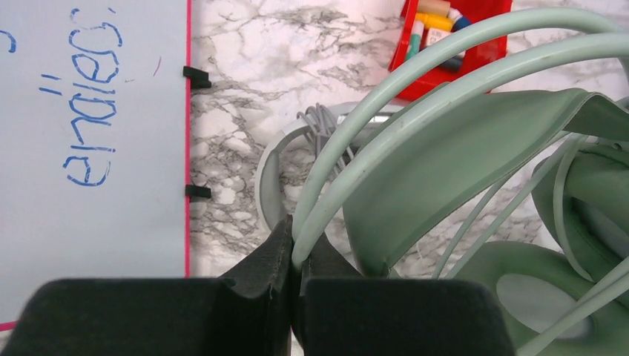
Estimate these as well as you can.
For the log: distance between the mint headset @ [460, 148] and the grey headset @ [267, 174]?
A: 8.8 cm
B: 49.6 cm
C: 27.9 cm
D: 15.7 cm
C
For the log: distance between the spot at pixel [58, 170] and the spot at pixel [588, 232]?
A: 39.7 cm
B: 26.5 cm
A
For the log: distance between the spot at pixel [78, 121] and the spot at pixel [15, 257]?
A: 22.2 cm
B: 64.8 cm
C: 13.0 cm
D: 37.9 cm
C
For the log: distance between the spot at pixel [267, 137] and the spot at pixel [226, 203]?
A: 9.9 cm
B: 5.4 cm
A
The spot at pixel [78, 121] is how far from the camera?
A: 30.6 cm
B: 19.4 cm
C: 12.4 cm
A
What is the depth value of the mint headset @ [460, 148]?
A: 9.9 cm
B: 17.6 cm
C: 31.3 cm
A
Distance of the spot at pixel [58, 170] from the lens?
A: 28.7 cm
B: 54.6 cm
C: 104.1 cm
A
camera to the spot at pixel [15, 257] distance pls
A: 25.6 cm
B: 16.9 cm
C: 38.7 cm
A
